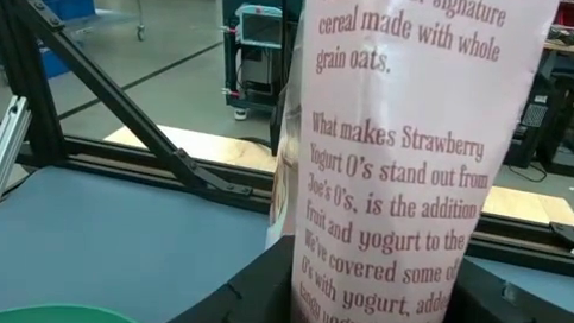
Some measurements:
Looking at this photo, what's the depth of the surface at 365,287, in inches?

2.6 in.

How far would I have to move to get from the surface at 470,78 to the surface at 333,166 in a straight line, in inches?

1.1 in.

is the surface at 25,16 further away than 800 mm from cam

No.

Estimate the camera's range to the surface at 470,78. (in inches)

2.4 in.

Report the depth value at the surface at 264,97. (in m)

2.756 m.

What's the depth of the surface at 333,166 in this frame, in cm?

6.7 cm.

